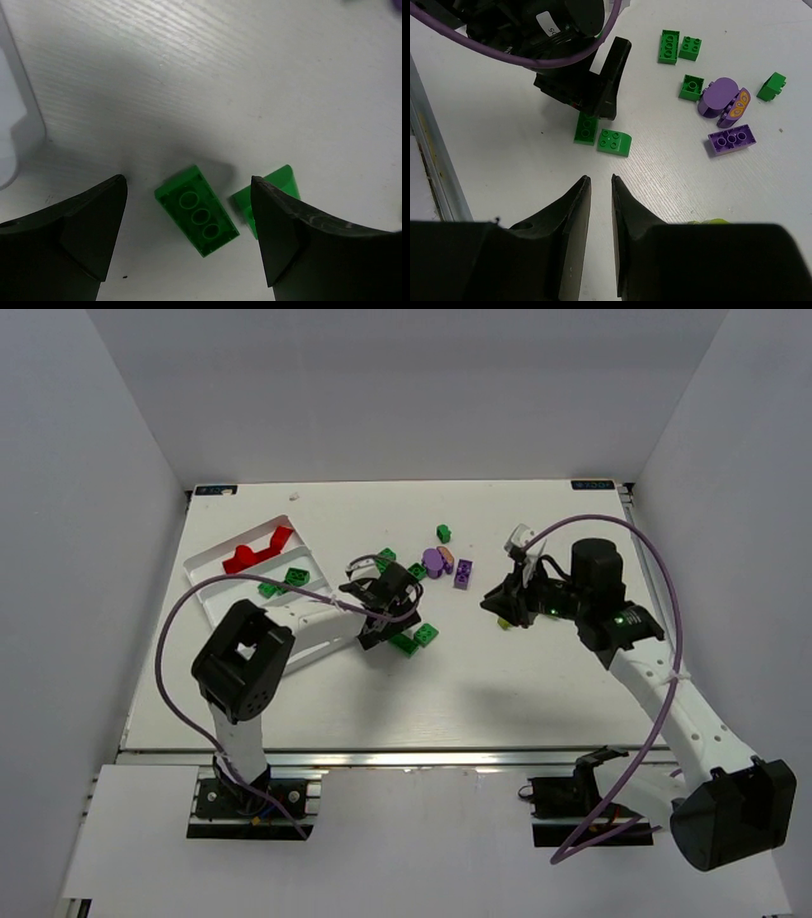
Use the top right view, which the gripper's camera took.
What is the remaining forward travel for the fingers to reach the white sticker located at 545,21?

4.4 in more.

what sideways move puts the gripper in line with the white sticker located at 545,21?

From here, 1.8 in left.

